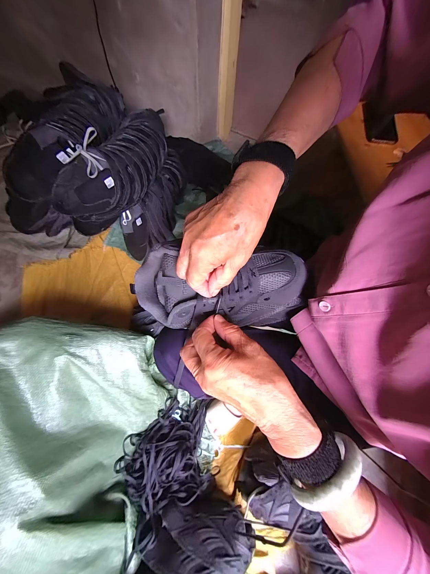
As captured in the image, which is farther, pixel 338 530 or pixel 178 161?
pixel 178 161

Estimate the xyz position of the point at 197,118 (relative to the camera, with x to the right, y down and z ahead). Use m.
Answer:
(-0.083, -0.786, 0.940)

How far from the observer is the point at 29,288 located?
0.80 m

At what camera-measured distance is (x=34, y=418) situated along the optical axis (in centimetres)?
42.3

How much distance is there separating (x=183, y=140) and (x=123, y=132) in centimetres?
48.2

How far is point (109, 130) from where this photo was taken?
26.77 inches

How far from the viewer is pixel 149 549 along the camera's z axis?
470mm

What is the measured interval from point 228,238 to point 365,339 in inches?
7.18

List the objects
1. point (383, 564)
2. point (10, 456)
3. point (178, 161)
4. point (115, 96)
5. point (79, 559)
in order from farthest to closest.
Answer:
point (178, 161) > point (115, 96) > point (79, 559) > point (10, 456) > point (383, 564)

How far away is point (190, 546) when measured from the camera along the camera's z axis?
456 mm

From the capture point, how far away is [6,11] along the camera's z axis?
3.074 feet

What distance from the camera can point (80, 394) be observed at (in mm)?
478

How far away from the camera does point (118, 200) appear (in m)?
0.62

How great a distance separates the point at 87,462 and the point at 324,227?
1055 millimetres

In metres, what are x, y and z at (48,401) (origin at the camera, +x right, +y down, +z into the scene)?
(-0.357, 0.246, 0.431)

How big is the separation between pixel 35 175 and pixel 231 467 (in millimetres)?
1050

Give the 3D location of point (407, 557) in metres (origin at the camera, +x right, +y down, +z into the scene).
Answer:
(0.143, 0.201, 0.149)

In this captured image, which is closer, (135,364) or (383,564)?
(383,564)

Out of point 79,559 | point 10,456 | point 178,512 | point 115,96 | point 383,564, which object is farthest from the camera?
point 115,96

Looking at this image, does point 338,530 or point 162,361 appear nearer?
point 338,530

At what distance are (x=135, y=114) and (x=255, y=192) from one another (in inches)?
29.71

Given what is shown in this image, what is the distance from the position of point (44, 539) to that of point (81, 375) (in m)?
0.27

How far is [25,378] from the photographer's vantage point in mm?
428
